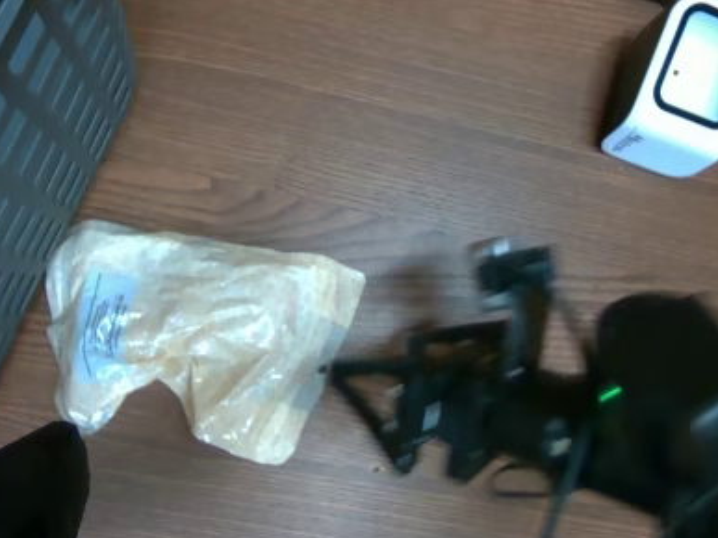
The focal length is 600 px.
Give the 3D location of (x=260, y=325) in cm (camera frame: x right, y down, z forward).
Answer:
(-6.9, 4.0, 43.5)

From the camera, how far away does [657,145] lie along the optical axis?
472 millimetres

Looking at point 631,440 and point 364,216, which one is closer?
point 631,440

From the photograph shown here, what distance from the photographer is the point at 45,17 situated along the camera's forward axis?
264 mm

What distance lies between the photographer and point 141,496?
443 mm

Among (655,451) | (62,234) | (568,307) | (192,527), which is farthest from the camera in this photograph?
(568,307)

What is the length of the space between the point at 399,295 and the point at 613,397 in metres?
0.238

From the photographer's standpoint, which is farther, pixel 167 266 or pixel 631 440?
pixel 167 266

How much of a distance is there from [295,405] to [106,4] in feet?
0.941

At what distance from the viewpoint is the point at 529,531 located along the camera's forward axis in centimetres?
47.4

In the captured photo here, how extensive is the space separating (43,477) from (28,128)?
0.250 meters

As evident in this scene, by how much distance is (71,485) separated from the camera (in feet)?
0.314

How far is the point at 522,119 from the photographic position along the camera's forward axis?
0.505 metres

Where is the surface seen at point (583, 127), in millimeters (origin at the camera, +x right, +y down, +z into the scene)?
(197, -124, 512)

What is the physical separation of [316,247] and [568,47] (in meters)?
0.287

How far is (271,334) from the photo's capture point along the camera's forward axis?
17.25 inches

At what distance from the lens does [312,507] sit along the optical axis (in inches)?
17.95

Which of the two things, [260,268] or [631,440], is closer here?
[631,440]

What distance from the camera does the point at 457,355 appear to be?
1.080 feet

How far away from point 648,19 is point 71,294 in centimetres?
53.8

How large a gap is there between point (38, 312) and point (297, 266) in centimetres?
18.7

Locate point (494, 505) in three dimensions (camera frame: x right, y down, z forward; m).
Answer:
(0.107, 0.185, 0.472)

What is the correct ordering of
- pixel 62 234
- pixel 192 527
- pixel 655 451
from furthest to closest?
1. pixel 192 527
2. pixel 62 234
3. pixel 655 451
